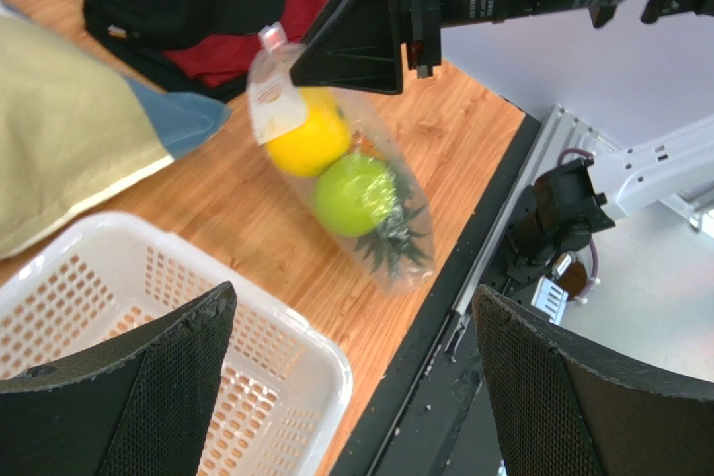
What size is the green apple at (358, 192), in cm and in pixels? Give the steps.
Physical span ~ 8.2 cm
Edges: (323, 225), (387, 166)
Apparent span = sqrt((387 - 323)**2 + (225 - 166)**2) = 87 px
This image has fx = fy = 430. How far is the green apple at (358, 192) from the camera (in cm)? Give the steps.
Depth = focal length * physical span / apparent span = 430 * 8.2 / 87 = 40.5 cm
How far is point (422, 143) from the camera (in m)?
0.626
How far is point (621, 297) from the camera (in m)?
0.603
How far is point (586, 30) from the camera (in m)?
0.647
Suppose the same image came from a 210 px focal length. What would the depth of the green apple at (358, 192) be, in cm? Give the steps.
Depth = focal length * physical span / apparent span = 210 * 8.2 / 87 = 19.8 cm
